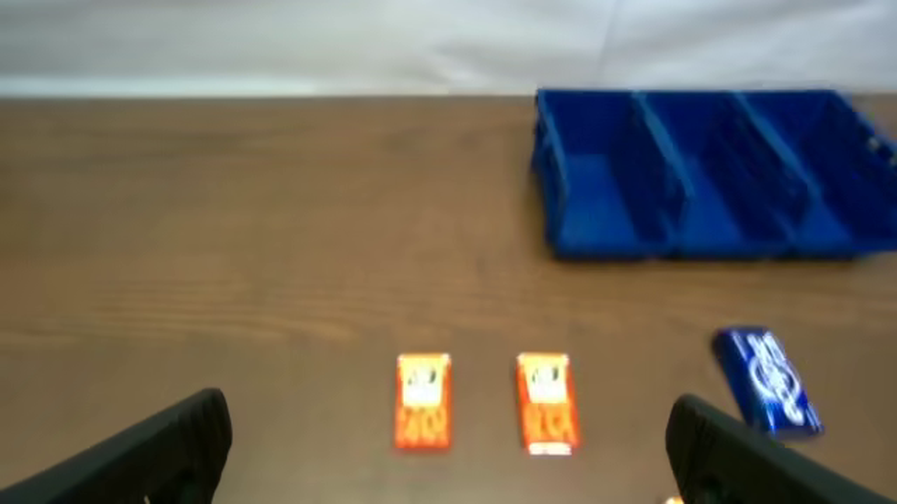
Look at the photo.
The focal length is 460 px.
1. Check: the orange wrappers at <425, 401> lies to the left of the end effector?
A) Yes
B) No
A
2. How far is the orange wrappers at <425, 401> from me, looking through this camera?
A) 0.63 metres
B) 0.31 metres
B
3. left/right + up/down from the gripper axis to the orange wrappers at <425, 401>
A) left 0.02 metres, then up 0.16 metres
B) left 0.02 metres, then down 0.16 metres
B
